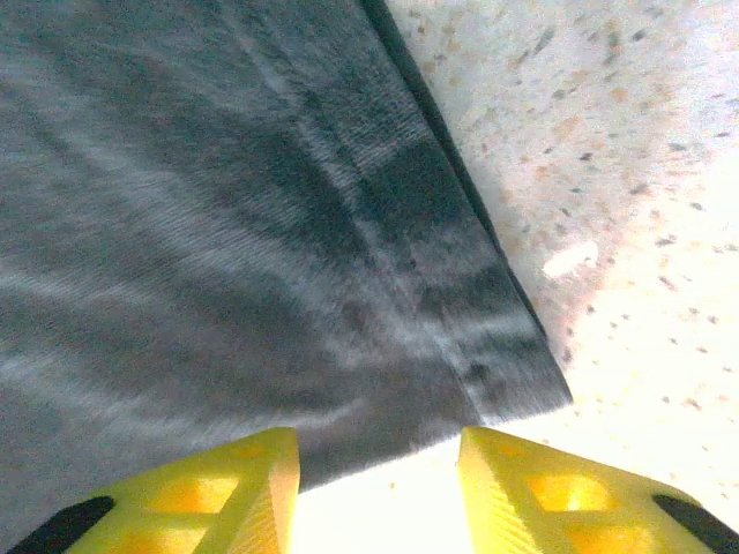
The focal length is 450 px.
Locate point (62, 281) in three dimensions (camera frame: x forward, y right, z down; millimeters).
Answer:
(109, -75, 0)

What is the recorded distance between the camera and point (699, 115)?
87 mm

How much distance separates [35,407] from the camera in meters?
0.13

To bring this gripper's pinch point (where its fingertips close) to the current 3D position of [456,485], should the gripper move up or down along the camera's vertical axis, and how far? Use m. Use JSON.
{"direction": "down", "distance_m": 0.025}

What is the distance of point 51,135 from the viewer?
95 mm

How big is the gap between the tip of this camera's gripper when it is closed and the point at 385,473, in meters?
0.04

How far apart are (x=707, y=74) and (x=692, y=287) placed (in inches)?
1.77

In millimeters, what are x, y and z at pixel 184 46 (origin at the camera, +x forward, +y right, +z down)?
(86, -36, -45)

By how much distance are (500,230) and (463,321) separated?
0.02 meters

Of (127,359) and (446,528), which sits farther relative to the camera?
(446,528)

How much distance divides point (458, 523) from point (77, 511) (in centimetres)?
11.1

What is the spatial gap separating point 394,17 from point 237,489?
0.08m

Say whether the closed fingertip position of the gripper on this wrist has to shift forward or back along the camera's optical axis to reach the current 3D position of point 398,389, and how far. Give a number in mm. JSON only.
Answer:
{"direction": "forward", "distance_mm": 25}

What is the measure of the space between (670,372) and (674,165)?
5.2 centimetres

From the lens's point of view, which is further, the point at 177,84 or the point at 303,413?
the point at 303,413

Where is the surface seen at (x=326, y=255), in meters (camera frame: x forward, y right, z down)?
(0.103, -0.010, -0.006)

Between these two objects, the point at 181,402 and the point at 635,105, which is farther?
the point at 181,402

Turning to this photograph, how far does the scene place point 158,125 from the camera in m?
0.09

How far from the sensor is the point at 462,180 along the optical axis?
95 millimetres

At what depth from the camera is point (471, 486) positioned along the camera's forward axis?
83 mm

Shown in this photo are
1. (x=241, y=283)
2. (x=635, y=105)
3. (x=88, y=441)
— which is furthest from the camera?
(x=88, y=441)

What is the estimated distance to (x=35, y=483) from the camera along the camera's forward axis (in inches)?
5.50

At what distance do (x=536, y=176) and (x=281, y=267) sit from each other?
0.194 ft

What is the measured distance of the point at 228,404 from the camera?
12.2 centimetres

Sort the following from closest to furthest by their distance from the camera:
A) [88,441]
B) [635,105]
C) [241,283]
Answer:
1. [635,105]
2. [241,283]
3. [88,441]

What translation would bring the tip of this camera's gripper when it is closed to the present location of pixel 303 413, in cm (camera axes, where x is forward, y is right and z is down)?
(2.9, -2.0, 0.1)

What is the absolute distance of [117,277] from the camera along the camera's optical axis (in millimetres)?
108
